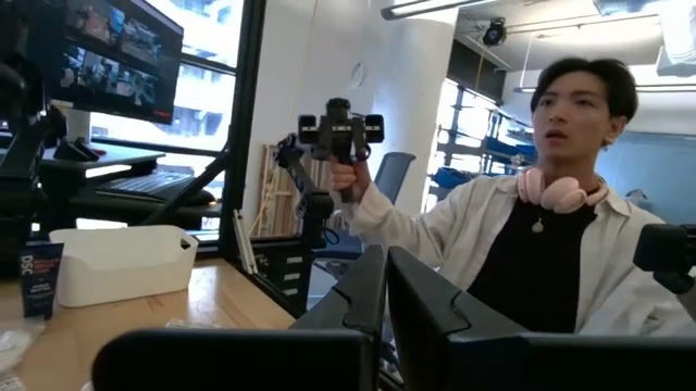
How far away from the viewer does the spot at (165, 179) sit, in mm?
About 1119 millimeters

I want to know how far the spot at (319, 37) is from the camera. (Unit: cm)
About 323.1 centimeters

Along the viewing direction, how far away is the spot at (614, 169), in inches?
About 140.2 inches

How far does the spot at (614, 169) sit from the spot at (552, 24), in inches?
About 64.5 inches

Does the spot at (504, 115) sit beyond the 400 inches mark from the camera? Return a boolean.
False

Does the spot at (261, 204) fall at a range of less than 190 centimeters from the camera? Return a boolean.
False

